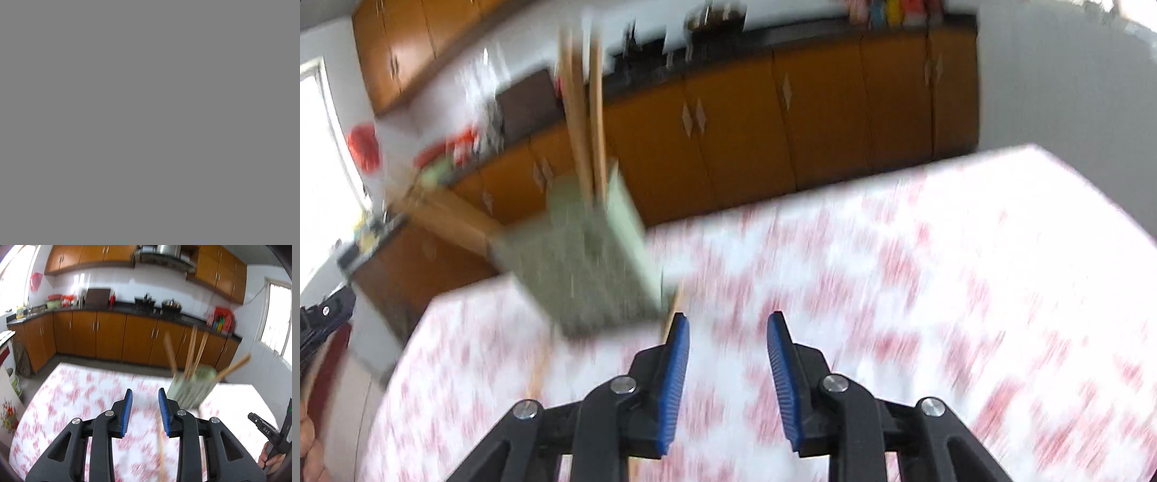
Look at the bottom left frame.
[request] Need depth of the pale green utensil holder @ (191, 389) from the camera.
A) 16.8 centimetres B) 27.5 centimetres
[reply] B)
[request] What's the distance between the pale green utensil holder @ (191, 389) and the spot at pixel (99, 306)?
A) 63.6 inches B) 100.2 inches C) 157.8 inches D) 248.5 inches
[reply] A)
